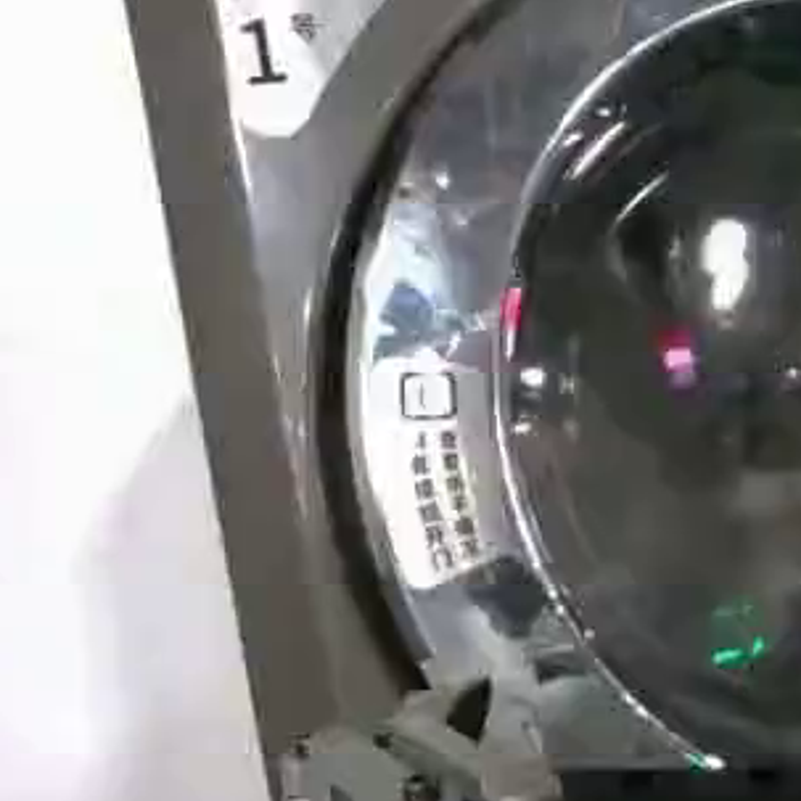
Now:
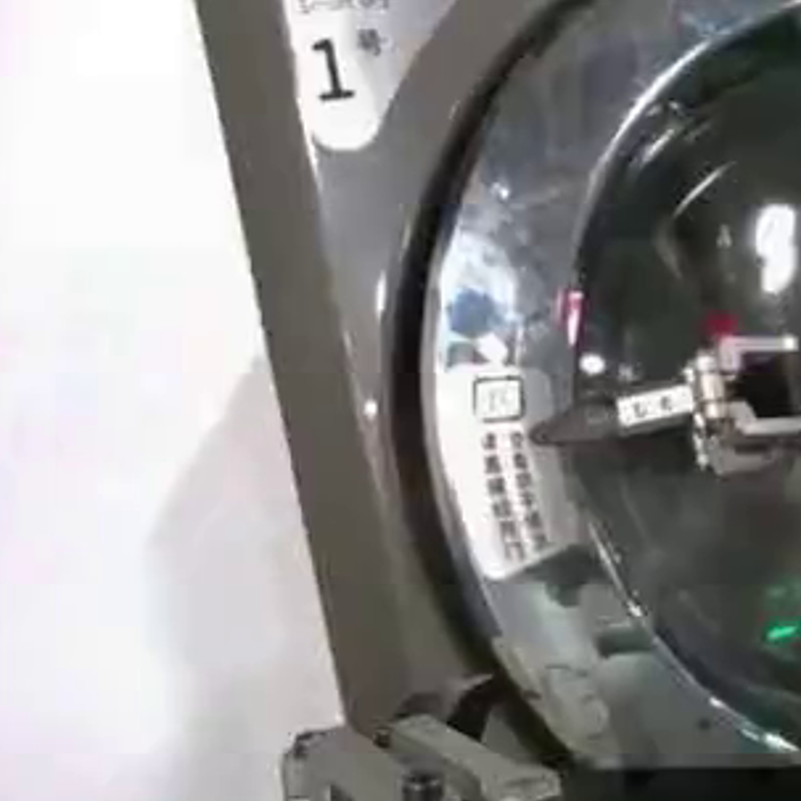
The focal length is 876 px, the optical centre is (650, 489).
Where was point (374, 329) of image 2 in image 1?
[300, 325]
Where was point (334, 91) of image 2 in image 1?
[265, 74]
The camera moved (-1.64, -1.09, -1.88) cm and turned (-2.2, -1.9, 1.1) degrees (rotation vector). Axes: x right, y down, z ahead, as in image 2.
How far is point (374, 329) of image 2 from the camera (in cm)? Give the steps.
Match in image 1: (300, 325)
Lens distortion: small
Corrected for the turn = (300, 325) rotated by (2.2, 1.9, -1.1) degrees = (327, 299)
Disparity in x = 327 - 374 = -47 px
Pixels from centre = 327 - 650 = -323 px
Depth = (focal length × move right - pixels from centre × move ahead) / disparity = (876 × (-1.64) - (-323) × (-1.88)) / (-47) = (-1436.64 - 607.24) / (-47) = -2043.88 / (-47) = 43.5 cm
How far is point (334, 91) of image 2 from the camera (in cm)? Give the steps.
Match in image 1: (265, 74)
Lens distortion: small
Corrected for the turn = (265, 74) rotated by (2.2, 1.9, -1.1) degrees = (284, 46)
Disparity in x = 284 - 334 = -50 px
Pixels from centre = 284 - 650 = -366 px
Depth = (focal length × move right - pixels from centre × move ahead) / disparity = (876 × (-1.64) - (-366) × (-1.88)) / (-50) = (-1436.64 - 688.08) / (-50) = -2124.72 / (-50) = 42.5 cm
